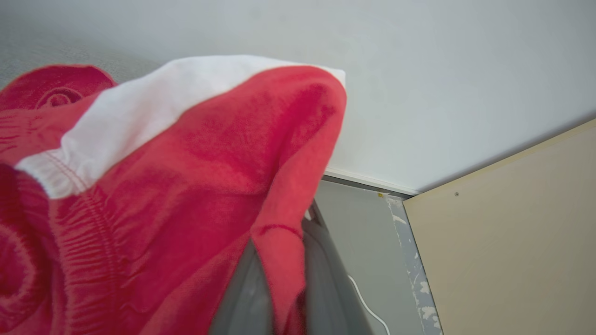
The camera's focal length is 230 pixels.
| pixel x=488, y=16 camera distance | 325 mm. |
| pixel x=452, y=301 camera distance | 674 mm. |
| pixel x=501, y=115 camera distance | 510 mm. |
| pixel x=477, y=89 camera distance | 440 mm. |
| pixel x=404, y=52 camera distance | 365 mm. |
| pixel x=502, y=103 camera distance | 479 mm. |
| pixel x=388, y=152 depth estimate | 591 mm. |
